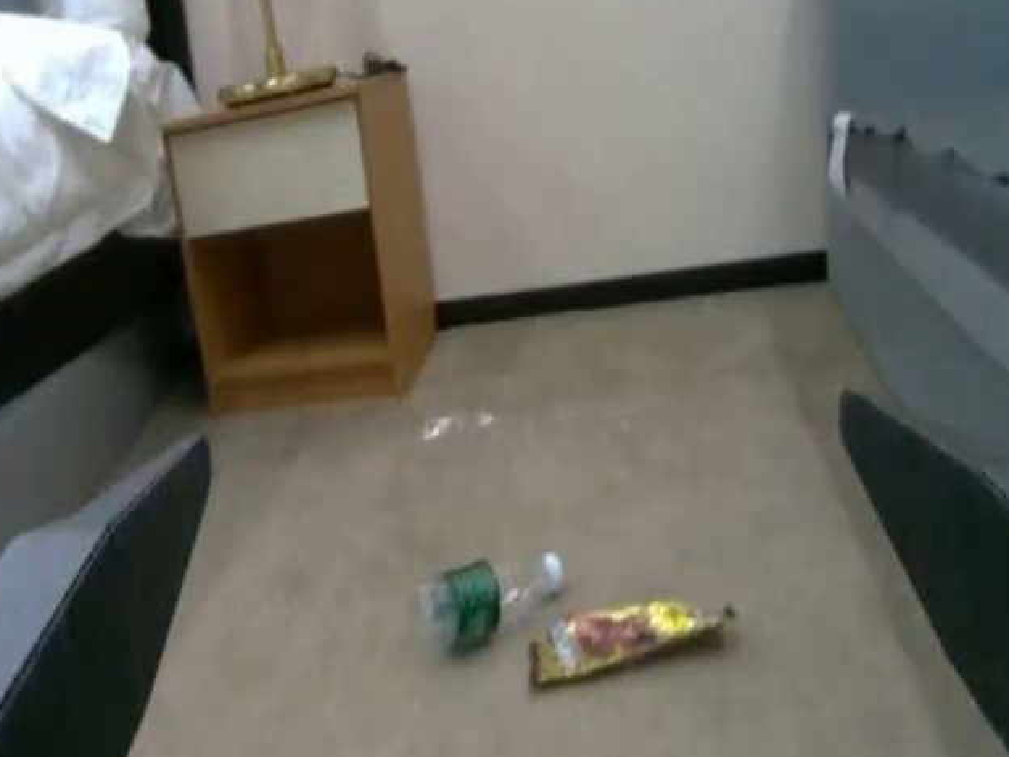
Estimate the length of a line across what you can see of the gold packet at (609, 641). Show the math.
Physical span: about 21.0 cm
Opposite edges: (531, 657), (735, 616)
Span in pixels = sqrt((735 - 531)^2 + (657 - 616)^2) = 208 px
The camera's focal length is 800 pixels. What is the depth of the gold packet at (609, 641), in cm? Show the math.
Depth = focal length * physical span / span in pixels = 800 * 21.0 / 208 = 80.8 cm
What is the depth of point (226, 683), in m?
0.878
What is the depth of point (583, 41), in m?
1.602
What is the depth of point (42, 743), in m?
0.082
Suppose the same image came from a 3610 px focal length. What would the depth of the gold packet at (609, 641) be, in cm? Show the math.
Depth = focal length * physical span / span in pixels = 3610 * 21.0 / 208 = 364.5 cm
